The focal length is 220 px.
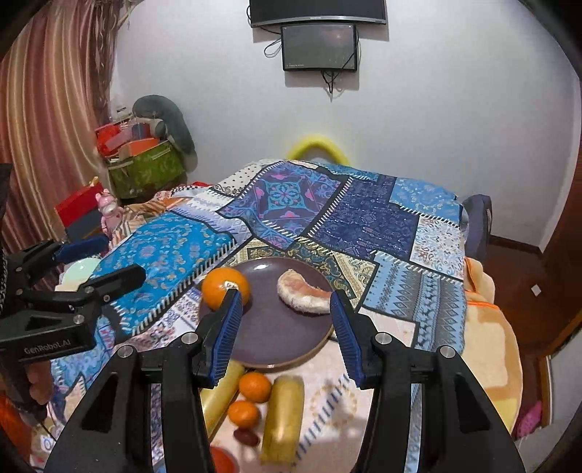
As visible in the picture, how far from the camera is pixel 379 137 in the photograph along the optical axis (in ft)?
3.616

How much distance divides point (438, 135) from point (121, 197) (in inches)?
84.13

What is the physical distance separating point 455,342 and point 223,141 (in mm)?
1567

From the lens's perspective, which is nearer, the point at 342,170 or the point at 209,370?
the point at 209,370

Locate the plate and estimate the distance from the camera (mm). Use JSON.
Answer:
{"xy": [269, 327], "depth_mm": 288}

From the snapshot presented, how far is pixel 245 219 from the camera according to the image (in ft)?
1.449

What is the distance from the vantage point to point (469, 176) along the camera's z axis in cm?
101.1

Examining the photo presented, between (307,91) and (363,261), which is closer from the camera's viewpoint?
(363,261)

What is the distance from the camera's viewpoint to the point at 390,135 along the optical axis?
3.512ft

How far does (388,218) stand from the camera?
1.497ft

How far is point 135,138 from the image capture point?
1.134 metres

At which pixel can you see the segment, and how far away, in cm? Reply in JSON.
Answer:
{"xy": [303, 295], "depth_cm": 29.5}

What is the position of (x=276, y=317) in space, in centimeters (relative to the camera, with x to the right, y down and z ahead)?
(-1.1, 10.6, 30.1)

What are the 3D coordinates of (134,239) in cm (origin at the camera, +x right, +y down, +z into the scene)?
(-31.0, -0.4, 39.2)

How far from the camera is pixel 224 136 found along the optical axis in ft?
4.468

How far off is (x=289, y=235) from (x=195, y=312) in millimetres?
238

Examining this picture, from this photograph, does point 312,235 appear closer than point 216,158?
Yes

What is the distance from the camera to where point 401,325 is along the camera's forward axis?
0.274 meters

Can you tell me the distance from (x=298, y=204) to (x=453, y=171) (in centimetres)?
118.5
